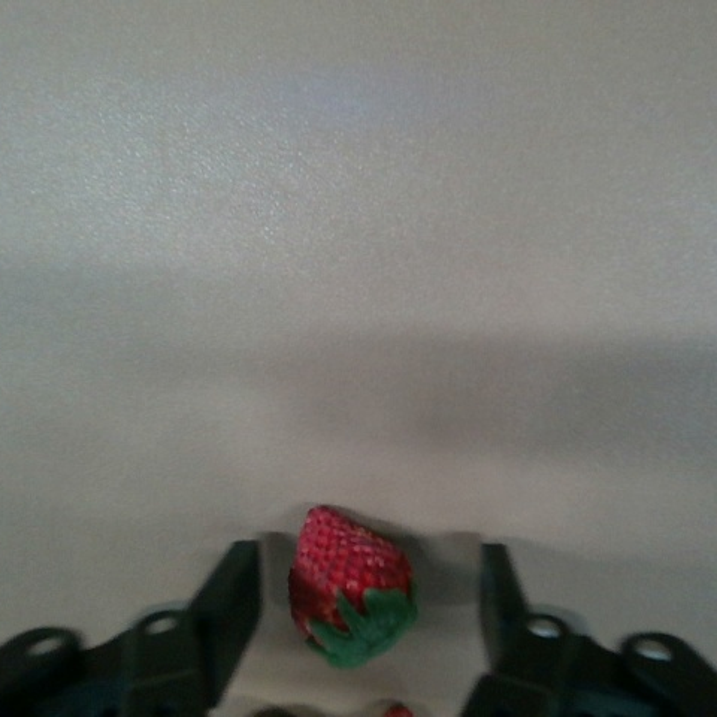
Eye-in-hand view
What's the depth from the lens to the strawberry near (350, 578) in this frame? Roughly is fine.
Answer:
Around 0.13 metres
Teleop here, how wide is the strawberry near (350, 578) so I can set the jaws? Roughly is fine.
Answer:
Around 0.03 metres
